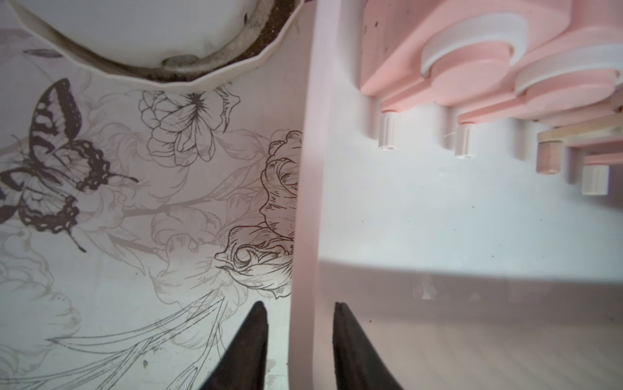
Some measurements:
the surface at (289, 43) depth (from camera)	14 cm
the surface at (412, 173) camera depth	15 cm
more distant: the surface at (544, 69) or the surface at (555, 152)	The surface at (555, 152)
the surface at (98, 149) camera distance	12 cm
